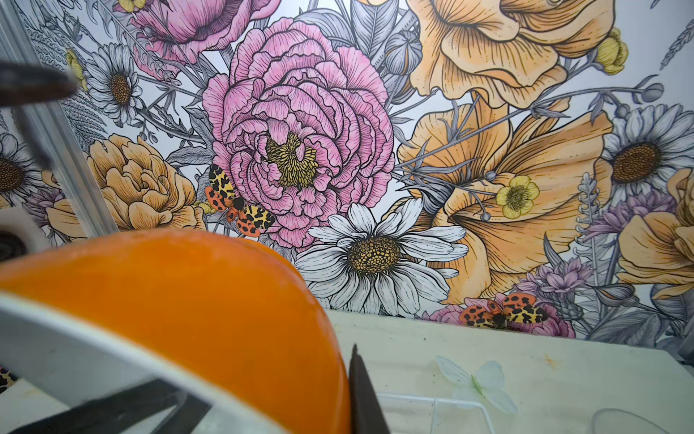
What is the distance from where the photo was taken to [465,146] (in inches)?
14.65

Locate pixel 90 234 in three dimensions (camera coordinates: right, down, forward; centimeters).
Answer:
(-57.5, 0.8, 55.9)

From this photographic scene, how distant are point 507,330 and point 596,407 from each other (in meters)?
0.155

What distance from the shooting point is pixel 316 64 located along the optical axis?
369 millimetres

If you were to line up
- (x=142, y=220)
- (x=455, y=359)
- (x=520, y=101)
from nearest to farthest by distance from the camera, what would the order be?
(x=520, y=101) < (x=455, y=359) < (x=142, y=220)

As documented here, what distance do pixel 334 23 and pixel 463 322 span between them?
0.551m

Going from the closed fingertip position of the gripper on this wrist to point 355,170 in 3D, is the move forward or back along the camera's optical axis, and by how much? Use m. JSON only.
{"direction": "forward", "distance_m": 0.327}

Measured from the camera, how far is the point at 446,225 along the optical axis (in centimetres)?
42.8

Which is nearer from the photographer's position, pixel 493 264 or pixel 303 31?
pixel 303 31

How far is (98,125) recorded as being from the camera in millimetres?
483

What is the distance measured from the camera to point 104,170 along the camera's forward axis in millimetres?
526

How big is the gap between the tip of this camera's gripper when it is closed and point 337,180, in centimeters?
36.5

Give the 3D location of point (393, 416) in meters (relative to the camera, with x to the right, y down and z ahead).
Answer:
(0.077, 0.251, 0.351)

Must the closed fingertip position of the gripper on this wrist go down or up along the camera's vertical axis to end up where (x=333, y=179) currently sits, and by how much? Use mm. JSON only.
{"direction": "up", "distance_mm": 134}

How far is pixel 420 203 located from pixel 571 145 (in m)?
0.215

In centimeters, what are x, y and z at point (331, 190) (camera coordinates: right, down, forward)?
(-1.6, -6.7, 44.4)

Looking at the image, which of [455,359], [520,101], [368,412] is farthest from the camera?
[455,359]

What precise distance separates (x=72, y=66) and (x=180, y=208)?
285 millimetres

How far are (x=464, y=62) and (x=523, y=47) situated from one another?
0.229 ft

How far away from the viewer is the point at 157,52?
0.406 metres

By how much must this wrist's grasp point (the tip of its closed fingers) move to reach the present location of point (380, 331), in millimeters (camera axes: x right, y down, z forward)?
(82, 136, 386)

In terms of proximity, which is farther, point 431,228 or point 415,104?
point 431,228

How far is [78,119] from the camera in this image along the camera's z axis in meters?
0.486

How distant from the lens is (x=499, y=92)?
337mm

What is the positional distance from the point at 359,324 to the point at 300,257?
7.02 inches

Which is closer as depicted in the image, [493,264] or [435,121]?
[435,121]

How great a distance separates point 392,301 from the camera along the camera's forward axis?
51.9 centimetres
